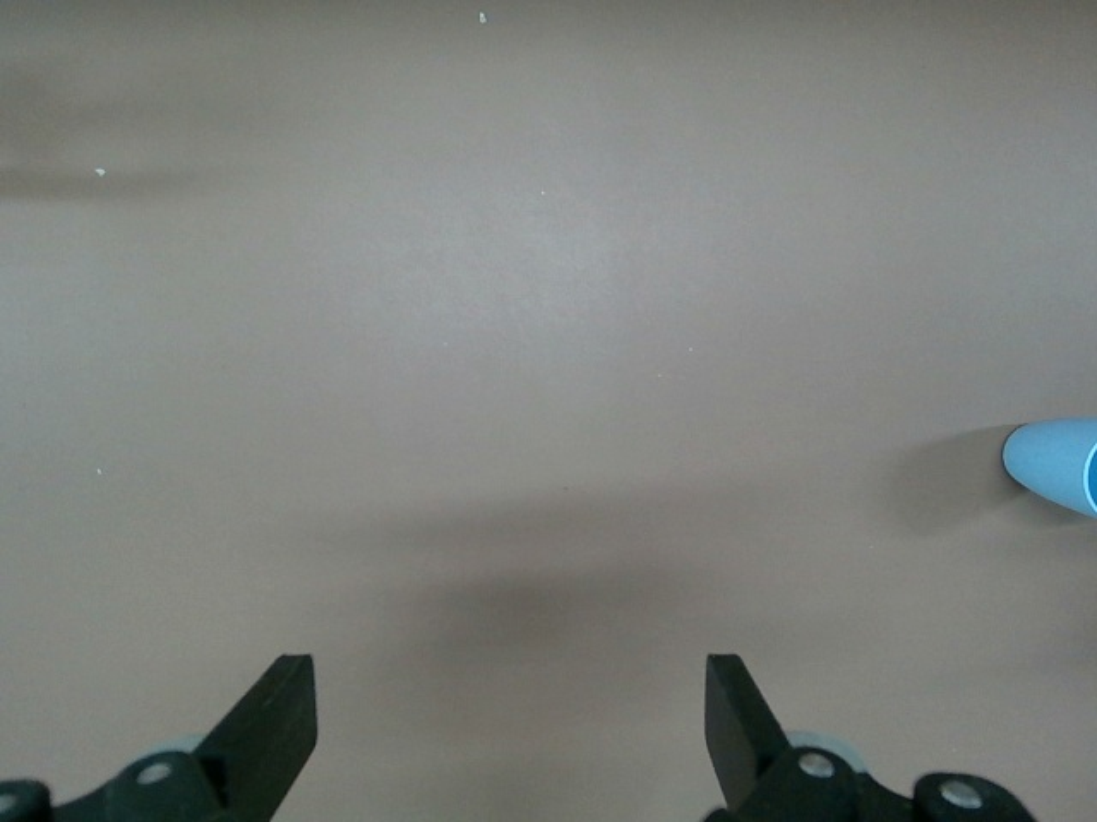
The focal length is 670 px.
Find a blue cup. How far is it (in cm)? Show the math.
Pixel: (1046, 454)
Edge pixels: (1049, 422), (1049, 499)
Size in pixels = 499 − 422 = 77 px
Actual size ≈ 6.4 cm
Distance from the camera = focal length × actual size / size in pixels = 670 × 6.4 / 77 = 55.7 cm
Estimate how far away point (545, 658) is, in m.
0.591
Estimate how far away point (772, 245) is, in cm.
55.4
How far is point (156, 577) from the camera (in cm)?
57.9
